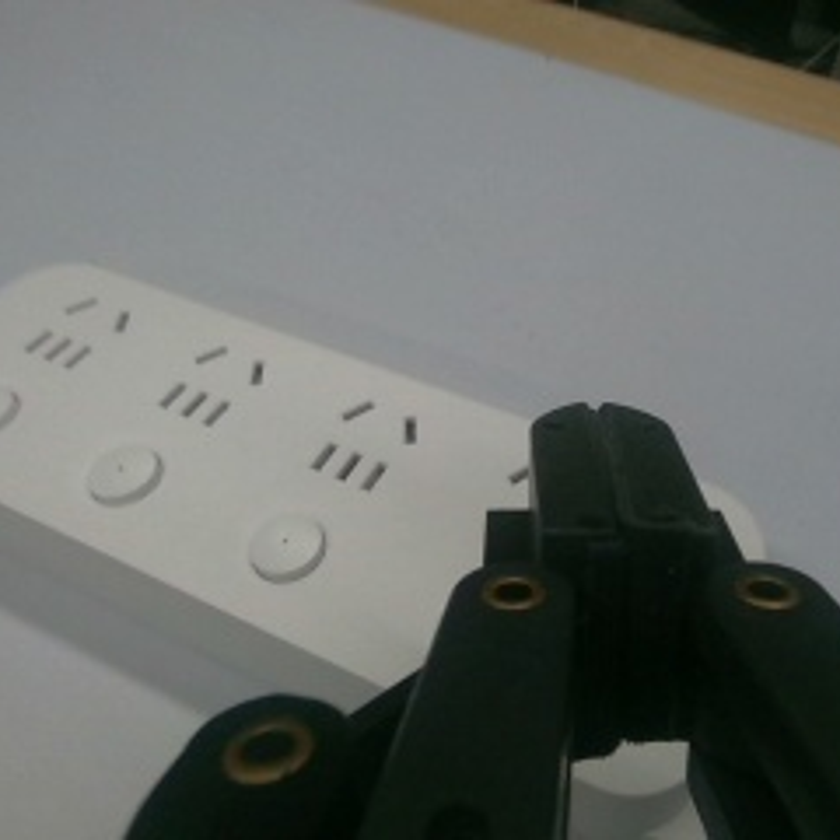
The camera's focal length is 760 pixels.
A gripper closing on the round switch button near (x=124, y=474) needs an opening of about 15 mm.
The camera is separated from the white power strip by 163 mm.
